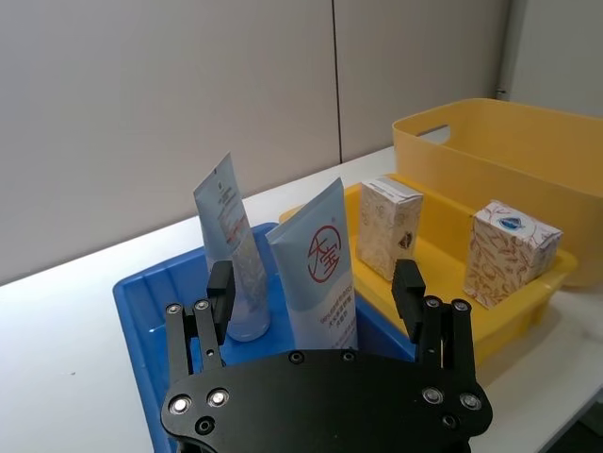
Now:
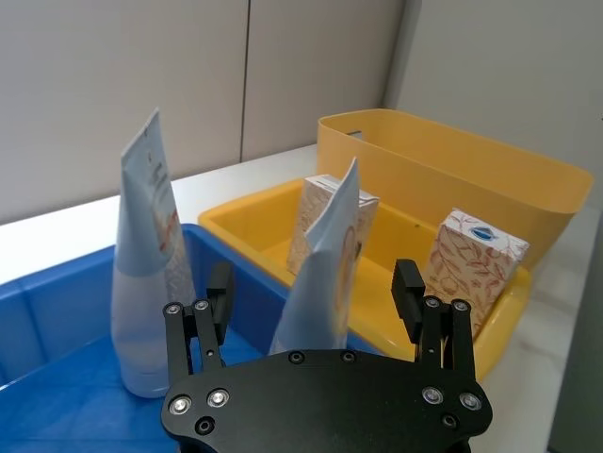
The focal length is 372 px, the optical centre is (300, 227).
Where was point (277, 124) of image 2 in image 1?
[374, 124]
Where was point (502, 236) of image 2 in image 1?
[530, 225]
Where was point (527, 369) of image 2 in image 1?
[575, 355]
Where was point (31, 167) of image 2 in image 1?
[181, 186]
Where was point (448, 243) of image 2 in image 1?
[481, 232]
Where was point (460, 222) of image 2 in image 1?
[491, 213]
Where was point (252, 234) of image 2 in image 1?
hidden
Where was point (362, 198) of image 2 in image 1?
[403, 196]
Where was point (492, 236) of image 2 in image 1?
[519, 225]
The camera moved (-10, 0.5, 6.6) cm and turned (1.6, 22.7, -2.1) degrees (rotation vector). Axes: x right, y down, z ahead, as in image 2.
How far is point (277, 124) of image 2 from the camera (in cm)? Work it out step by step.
In image 1: (374, 124)
Lens distortion: small
Without the rotation = (374, 124) rotated by (-1.6, -22.7, 2.1) degrees = (228, 135)
Parallax in x = 228 - 277 = -49 px
Pixels from centre = 228 - 300 = -72 px
Depth = (focal length * move right - pixels from centre * move ahead) / parallax = (372 * (-10) - (-72) * 6.6) / (-49) = (-3720 - (-475.2)) / (-49) = -3244.8 / (-49) = 66.2 cm
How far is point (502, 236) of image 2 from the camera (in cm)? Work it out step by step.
In image 1: (530, 225)
Lens distortion: small
Without the rotation = (530, 225) rotated by (-1.6, -22.7, 2.1) degrees = (359, 240)
Parallax in x = 359 - 502 = -143 px
Pixels from centre = 359 - 300 = 59 px
Depth = (focal length * move right - pixels from centre * move ahead) / parallax = (372 * (-10) - 59 * 6.6) / (-143) = (-3720 - 389.4) / (-143) = -4109.4 / (-143) = 28.7 cm
